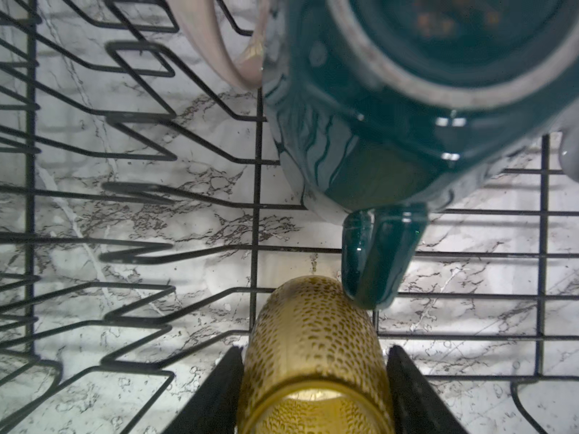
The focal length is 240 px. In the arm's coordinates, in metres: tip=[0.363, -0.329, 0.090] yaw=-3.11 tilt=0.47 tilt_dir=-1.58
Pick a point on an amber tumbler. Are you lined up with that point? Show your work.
Amber tumbler: pixel (315, 383)
Spot straight below the gripper: (307, 296)
Error right in the image ≈ 0.001 m
Error up in the image ≈ 0.006 m, ignoring height (the point only appears below the landing spot because of the viewpoint)
Image right, in the arm's axes = (cos(yaw), sin(yaw)) = (cos(-3.11), sin(-3.11)) = (-1.000, -0.032)
Image up, in the arm's axes = (-sin(yaw), cos(yaw)) = (0.032, -1.000)
Move = error right × image right + error up × image up = 0.001 × (-1.000, -0.032) + 0.006 × (0.032, -1.000) = (-0.001, -0.006) m
Goal = tip + move = (0.363, -0.329) + (-0.001, -0.006) = (0.362, -0.335) m
Length of the move = √((-0.001)² + (-0.006)²) = 0.006 m
Lined up (within 0.02 m)? 0.006 < 0.02, so yes
